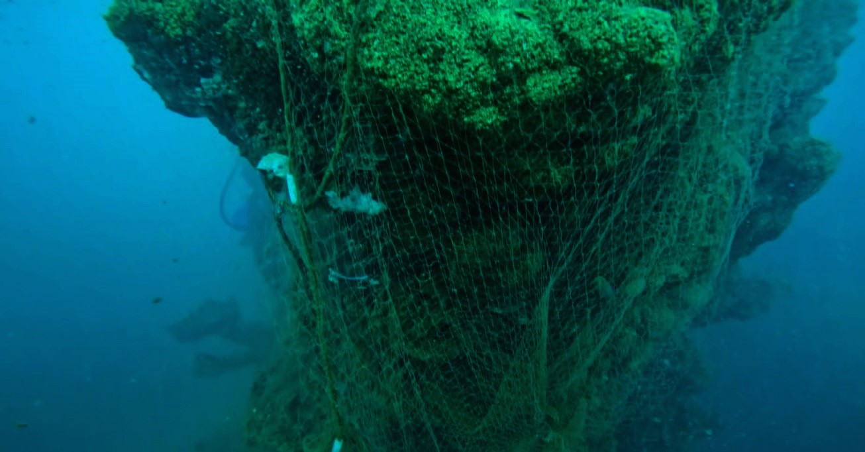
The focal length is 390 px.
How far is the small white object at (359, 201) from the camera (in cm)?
221.1
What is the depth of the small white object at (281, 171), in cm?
219.1
